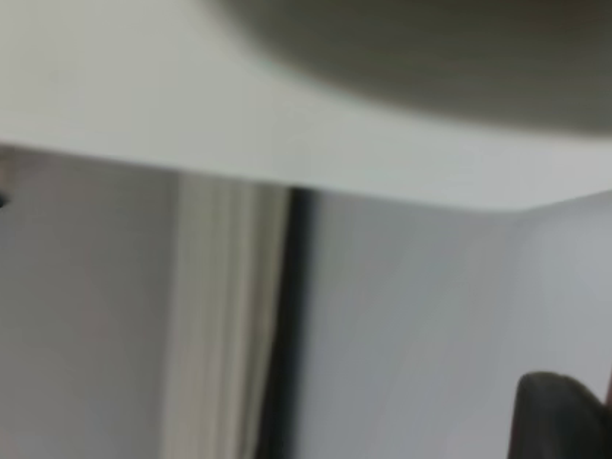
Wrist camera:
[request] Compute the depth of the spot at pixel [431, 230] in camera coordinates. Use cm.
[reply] 78.6cm.
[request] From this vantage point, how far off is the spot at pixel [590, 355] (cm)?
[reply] 57.4cm.
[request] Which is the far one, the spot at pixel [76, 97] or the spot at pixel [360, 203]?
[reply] The spot at pixel [360, 203].
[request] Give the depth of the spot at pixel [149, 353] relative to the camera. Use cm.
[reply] 130.6cm.
